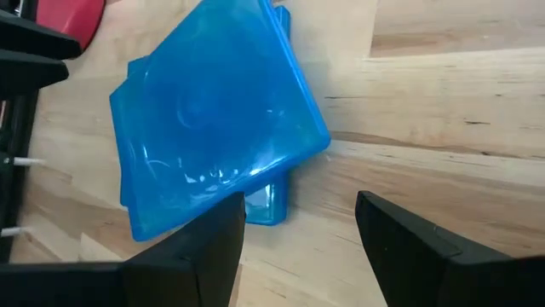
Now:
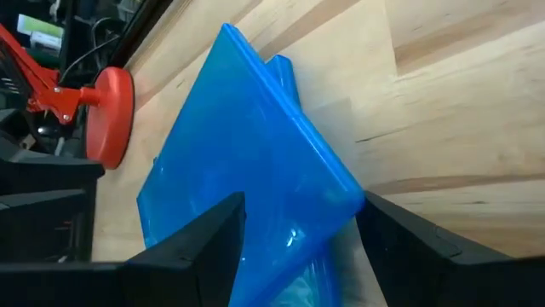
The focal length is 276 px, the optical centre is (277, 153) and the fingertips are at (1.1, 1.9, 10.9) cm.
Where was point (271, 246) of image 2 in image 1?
[247, 157]
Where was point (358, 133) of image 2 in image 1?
[328, 91]
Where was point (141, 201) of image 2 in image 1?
[115, 99]
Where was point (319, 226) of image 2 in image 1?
[290, 152]
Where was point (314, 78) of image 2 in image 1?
[307, 35]
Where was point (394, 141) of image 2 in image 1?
[351, 104]
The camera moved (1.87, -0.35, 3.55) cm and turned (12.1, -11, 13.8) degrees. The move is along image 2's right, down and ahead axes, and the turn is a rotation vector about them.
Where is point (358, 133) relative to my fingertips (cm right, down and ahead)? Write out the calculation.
Same point in image 1: (328, 91)
Lens distortion: small
Corrected for the turn = (328, 91) rotated by (-12.1, 11, -13.8) degrees = (373, 131)
Parallax in x = 373 - 358 = 15 px
Pixels from centre = 373 - 277 = 96 px
Depth = (focal length · move right - pixels from centre · move ahead) / parallax = (276 · 1.87 - 96 · 3.55) / 15 = (516.12 - 340.8) / 15 = 175.32 / 15 = 11.7 cm
Right of the camera = (x - centre x) · depth / focal length = (358 - 277) · 11.7 / 276 = 3.4 cm
Down from the camera = (y - centre y) · depth / focal length = (133 - 153) · 11.7 / 276 = -0.8 cm
Offset = (right, down, depth) - fingertips = (3.4, -0.8, 11.7) - (1.1, 1.9, 10.9) = (2.3, -2.7, 0.8) cm
Would the fingertips close on that exact spot? no
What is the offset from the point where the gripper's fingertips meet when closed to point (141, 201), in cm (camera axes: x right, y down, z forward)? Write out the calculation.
Same point in image 1: (115, 99)
Lens distortion: small
Corrected for the turn = (115, 99) rotated by (-12.1, 11, -13.8) degrees = (179, 190)
Parallax in x = 179 - 141 = 38 px
Pixels from centre = 179 - 277 = -98 px
Depth = (focal length · move right - pixels from centre · move ahead) / parallax = (276 · 1.87 - (-98) · 3.55) / 38 = (516.12 - (-347.9)) / 38 = 864.02 / 38 = 22.7 cm
Right of the camera = (x - centre x) · depth / focal length = (141 - 277) · 22.7 / 276 = -11.2 cm
Down from the camera = (y - centre y) · depth / focal length = (201 - 153) · 22.7 / 276 = 3.9 cm
Offset = (right, down, depth) - fingertips = (-11.2, 3.9, 22.7) - (1.1, 1.9, 10.9) = (-12.3, 2.0, 11.8) cm
Would the fingertips close on that exact spot? no
